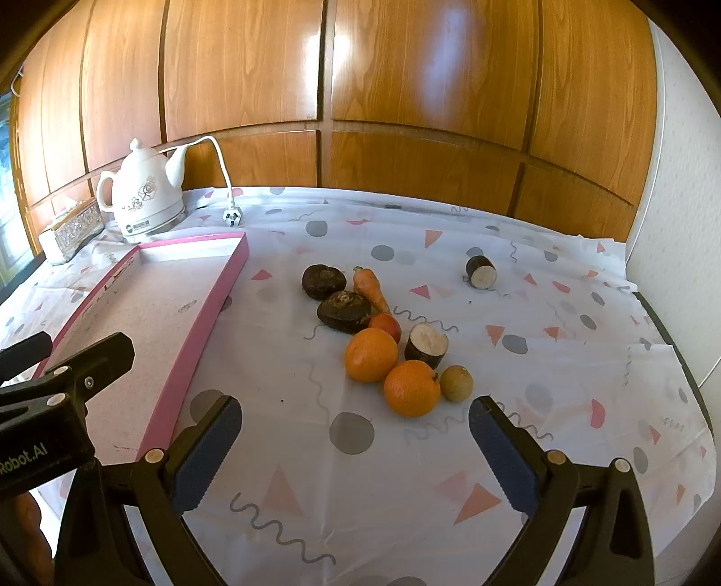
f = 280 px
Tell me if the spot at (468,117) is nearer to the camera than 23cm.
nope
